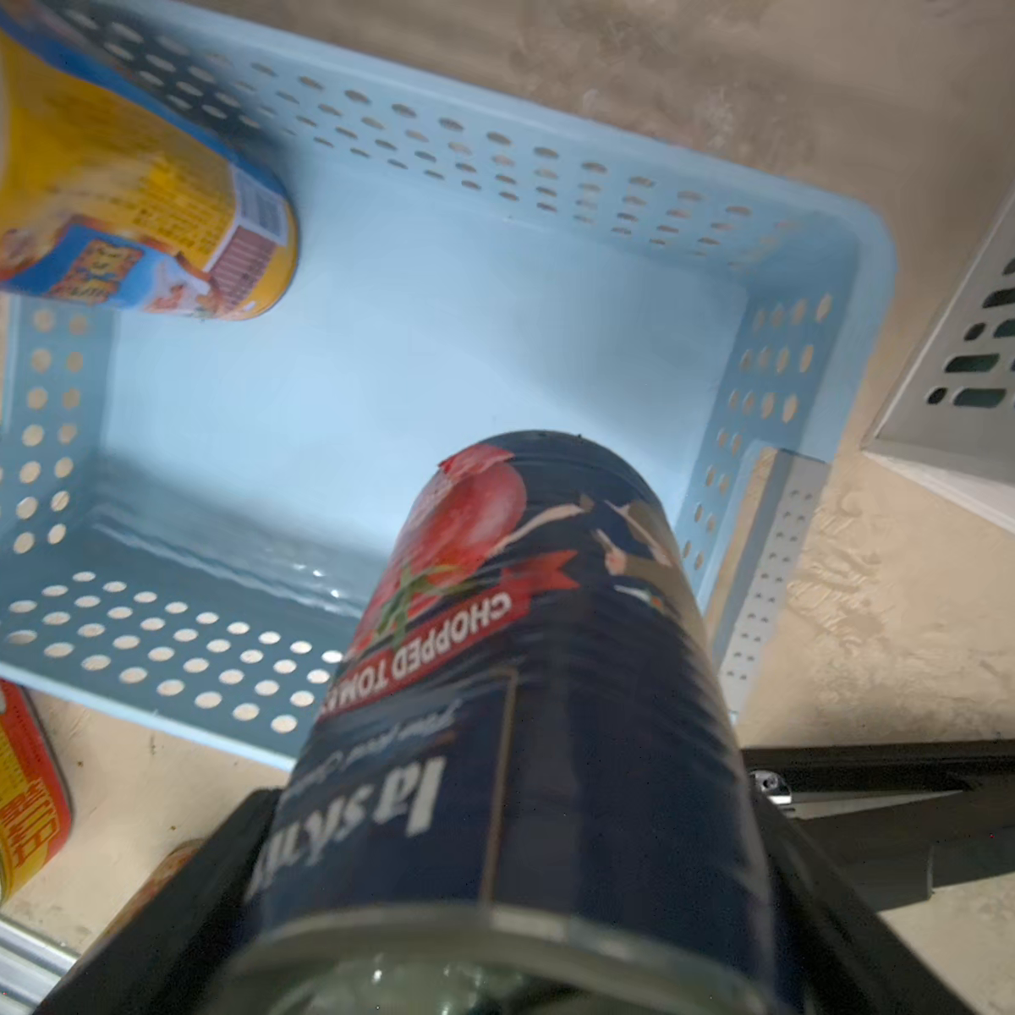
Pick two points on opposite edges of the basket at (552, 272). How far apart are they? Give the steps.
Actual size: about 21.6 cm
Edges: (248, 755), (447, 80)
Size in pixels = sqrt((447 - 248)^2 + (755 - 80)^2) = 704 px
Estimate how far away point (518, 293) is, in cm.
24.9
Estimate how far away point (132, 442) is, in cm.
27.2
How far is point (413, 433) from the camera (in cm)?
26.3
